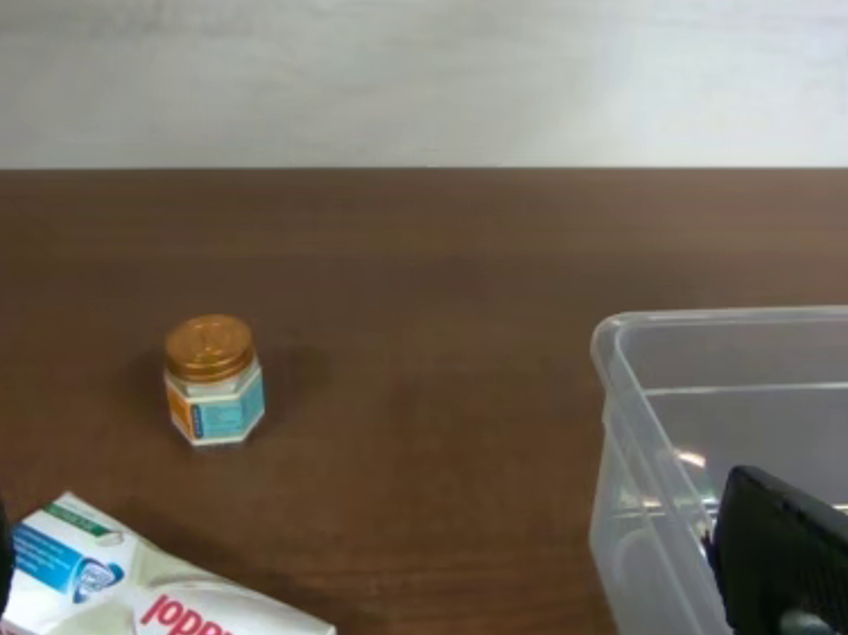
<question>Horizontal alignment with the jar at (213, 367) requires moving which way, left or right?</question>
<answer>Left.</answer>
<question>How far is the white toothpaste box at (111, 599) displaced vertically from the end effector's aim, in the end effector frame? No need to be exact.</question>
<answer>Should be 13 centimetres down.</answer>
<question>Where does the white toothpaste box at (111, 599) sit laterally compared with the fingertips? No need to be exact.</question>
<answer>8 centimetres to the left to line up with the white toothpaste box at (111, 599).</answer>
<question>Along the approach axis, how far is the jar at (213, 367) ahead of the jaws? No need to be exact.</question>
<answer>I'd say 20 centimetres.</answer>
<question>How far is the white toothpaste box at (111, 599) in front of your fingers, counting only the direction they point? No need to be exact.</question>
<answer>Roughly 9 centimetres.</answer>
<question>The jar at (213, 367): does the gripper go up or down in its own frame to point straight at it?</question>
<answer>In the gripper's frame, the vertical direction toward the jar at (213, 367) is down.</answer>
